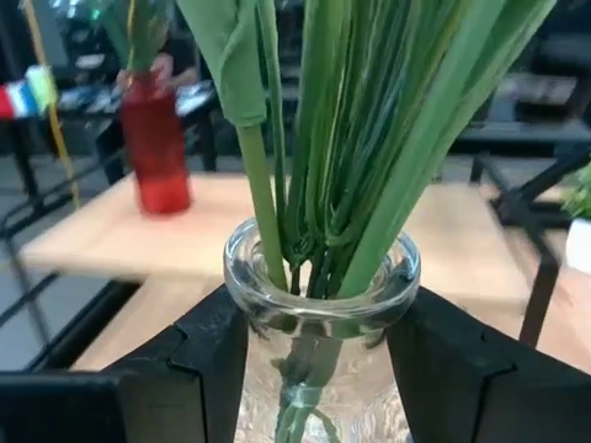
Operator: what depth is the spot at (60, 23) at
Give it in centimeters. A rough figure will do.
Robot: Around 294 cm.
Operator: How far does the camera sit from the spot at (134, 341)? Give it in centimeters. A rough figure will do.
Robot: Somewhere near 43 cm.
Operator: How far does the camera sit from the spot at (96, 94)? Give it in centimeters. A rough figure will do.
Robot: It's roughly 216 cm from the lens.
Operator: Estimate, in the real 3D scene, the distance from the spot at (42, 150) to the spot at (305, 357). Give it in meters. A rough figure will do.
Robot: I get 3.91 m.
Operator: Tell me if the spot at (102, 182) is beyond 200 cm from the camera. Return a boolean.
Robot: True
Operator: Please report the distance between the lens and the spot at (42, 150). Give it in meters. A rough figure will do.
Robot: Looks like 3.27 m.
